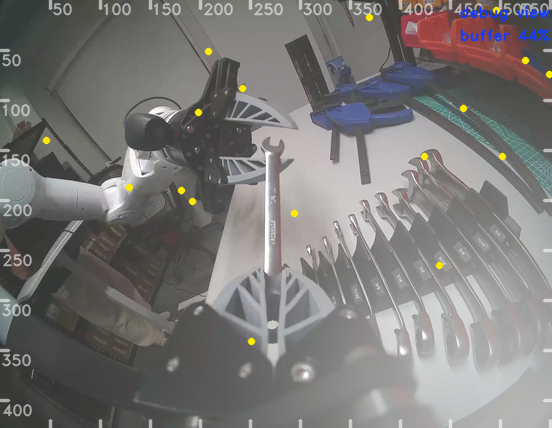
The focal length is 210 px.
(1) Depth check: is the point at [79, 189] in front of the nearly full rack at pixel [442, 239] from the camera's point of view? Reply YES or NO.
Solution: NO
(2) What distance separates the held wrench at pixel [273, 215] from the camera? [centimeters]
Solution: 12.8
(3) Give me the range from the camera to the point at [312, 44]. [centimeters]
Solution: 175.1
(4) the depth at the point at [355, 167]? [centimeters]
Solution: 32.1
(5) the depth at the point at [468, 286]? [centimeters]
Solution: 12.7
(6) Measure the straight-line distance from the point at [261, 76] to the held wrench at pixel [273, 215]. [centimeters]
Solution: 223.8
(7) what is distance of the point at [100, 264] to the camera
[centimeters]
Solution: 123.0
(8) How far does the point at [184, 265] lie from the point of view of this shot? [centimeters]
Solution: 196.8
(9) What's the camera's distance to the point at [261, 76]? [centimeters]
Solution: 193.2
